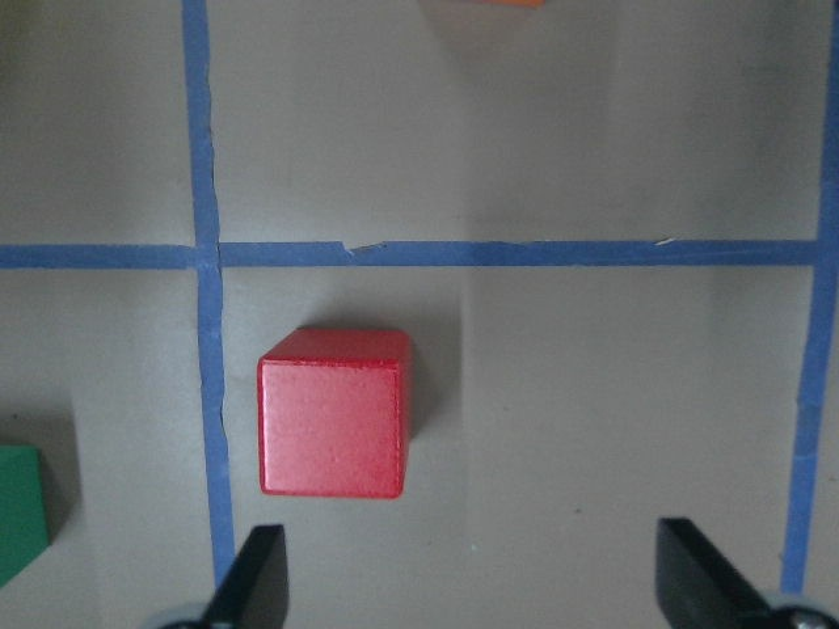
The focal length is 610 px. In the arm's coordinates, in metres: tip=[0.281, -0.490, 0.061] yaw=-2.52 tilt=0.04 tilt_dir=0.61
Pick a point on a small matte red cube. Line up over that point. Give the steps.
Small matte red cube: at (332, 414)
Where the gripper would land: (460, 441)
Offset right in the image ≈ -0.040 m
Offset up in the image ≈ 0.025 m
Image right, in the arm's axes = (cos(yaw), sin(yaw)) = (cos(-2.52), sin(-2.52)) = (-0.813, -0.582)
Image up, in the arm's axes = (-sin(yaw), cos(yaw)) = (0.582, -0.813)
Move = offset right × image right + offset up × image up = -0.040 × (-0.813, -0.582) + 0.025 × (0.582, -0.813) = (0.047, 0.003) m
New position = tip + move = (0.281, -0.490) + (0.047, 0.003) = (0.328, -0.487) m
Length of the move = √(0.047² + 0.003²) = 0.047 m
Lined up before moving (within 0.02 m)? 0.047 ≥ 0.02, so no
